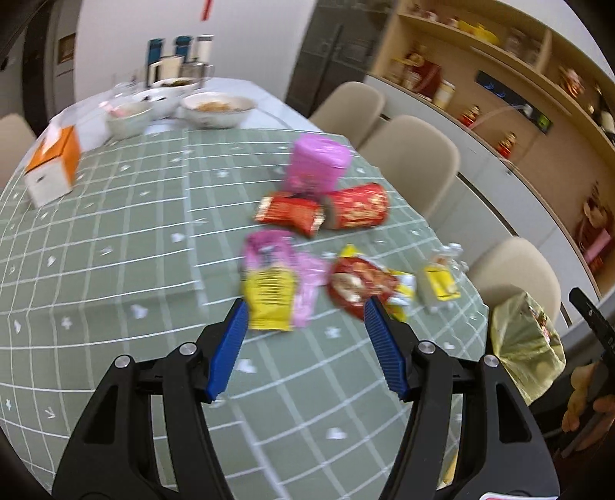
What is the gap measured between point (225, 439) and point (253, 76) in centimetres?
212.6

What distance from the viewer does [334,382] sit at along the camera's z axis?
0.20 metres

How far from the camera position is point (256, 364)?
19.5 cm

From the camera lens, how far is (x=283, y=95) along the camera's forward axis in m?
1.82

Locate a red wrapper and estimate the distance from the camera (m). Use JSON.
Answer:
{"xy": [289, 210], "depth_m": 0.307}

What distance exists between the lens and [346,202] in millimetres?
311

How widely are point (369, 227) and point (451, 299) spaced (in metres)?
0.17

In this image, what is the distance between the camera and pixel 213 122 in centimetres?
41.8

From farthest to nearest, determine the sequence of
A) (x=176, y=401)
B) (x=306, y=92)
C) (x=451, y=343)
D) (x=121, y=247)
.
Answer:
(x=306, y=92)
(x=451, y=343)
(x=121, y=247)
(x=176, y=401)

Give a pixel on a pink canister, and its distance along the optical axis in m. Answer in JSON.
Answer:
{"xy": [319, 165], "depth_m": 0.305}

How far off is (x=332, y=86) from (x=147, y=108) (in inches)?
53.53

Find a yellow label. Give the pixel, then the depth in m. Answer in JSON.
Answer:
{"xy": [437, 281], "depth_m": 0.297}

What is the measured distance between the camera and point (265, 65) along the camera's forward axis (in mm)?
1508

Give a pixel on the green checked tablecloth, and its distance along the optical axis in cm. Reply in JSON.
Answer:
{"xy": [115, 238], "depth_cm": 22.4}

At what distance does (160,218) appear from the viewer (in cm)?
26.5

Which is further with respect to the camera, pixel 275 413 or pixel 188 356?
pixel 275 413

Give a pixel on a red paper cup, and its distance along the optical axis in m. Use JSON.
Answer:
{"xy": [359, 210], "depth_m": 0.315}

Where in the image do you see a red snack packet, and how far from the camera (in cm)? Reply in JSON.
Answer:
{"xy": [355, 287], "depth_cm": 26.0}

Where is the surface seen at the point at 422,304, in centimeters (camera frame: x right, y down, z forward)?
(16.6, 8.4, 29.9)

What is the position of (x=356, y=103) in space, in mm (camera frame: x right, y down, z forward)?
(273, -755, 1077)

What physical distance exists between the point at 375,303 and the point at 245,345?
149 millimetres

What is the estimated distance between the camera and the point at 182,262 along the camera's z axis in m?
0.24

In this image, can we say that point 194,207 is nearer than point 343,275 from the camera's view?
No
